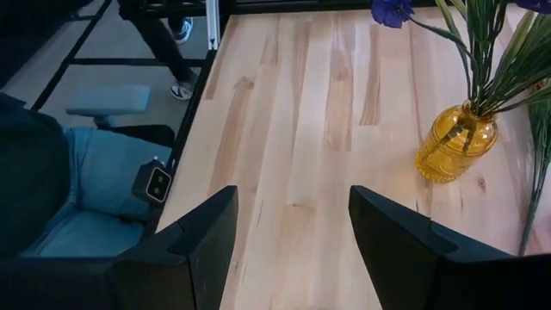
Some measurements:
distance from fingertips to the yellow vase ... 0.28m
